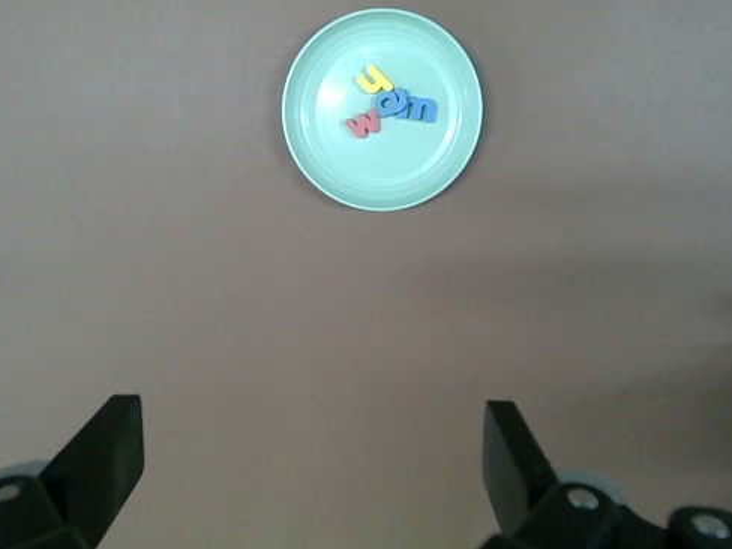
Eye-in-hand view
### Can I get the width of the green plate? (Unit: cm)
Around 19.8 cm across.

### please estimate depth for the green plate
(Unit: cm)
Maybe 60.6 cm.

